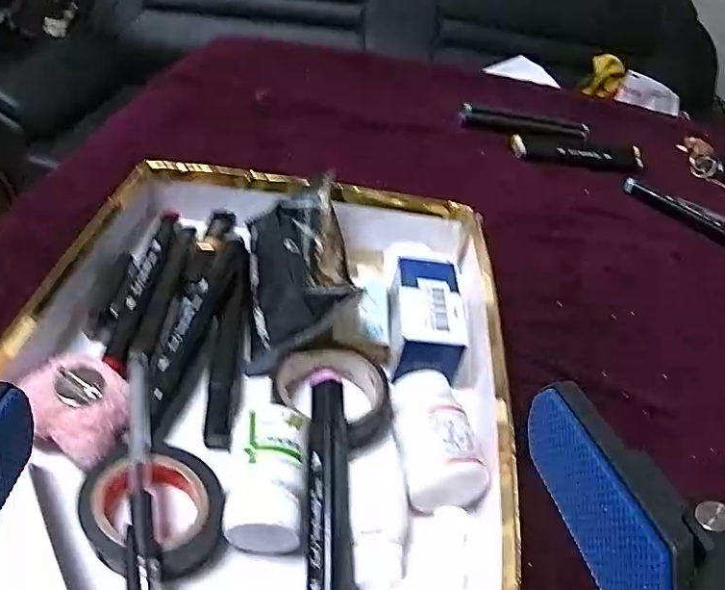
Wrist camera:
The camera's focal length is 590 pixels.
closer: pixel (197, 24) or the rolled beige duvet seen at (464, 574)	rolled beige duvet not visible
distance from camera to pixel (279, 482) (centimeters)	21.2
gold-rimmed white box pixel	(483, 300)
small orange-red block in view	no
